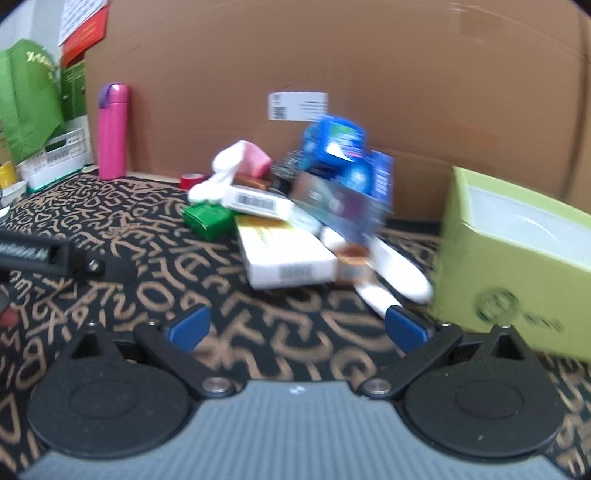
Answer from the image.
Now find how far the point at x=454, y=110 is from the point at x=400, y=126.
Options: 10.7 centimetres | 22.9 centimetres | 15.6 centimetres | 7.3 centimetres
7.3 centimetres
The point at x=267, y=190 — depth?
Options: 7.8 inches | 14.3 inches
14.3 inches
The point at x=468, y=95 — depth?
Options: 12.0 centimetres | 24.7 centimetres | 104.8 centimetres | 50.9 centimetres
24.7 centimetres
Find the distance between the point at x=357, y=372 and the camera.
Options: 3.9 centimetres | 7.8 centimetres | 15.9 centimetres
15.9 centimetres
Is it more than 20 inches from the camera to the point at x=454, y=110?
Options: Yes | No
No
